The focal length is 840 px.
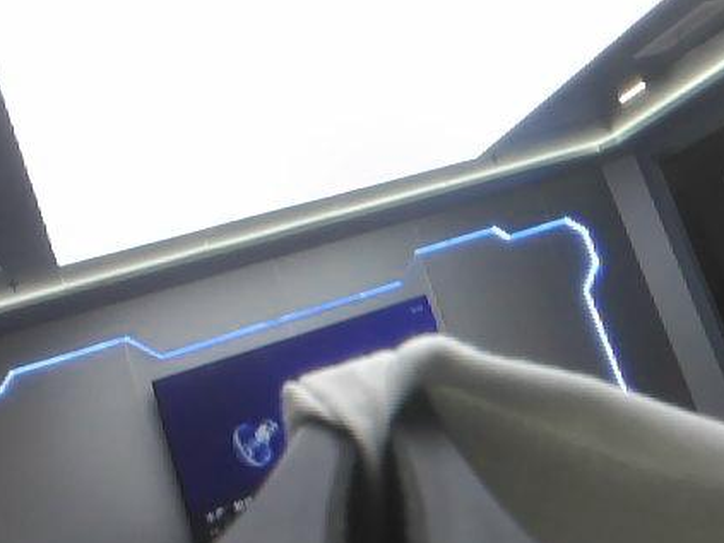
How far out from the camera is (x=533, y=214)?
5525 mm

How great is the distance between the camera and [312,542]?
79 millimetres

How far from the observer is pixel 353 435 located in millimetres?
101

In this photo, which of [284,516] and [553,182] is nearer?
[284,516]

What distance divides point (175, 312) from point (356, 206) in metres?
1.23

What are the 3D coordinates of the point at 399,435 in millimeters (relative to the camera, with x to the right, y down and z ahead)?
(4, 19, 101)

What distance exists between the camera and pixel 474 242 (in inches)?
211.02

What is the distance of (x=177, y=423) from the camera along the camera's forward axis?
15.552 feet

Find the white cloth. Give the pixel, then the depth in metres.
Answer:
(362, 389), 0.113 metres

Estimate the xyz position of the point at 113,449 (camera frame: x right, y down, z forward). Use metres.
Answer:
(-1.324, 0.947, 4.618)

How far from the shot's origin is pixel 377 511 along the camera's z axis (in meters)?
0.11

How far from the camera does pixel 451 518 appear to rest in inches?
3.28

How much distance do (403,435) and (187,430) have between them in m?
4.82

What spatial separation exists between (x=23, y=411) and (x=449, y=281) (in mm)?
2523

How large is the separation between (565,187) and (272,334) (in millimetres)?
2196

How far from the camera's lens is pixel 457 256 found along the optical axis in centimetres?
530.6

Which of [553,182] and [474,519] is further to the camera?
[553,182]
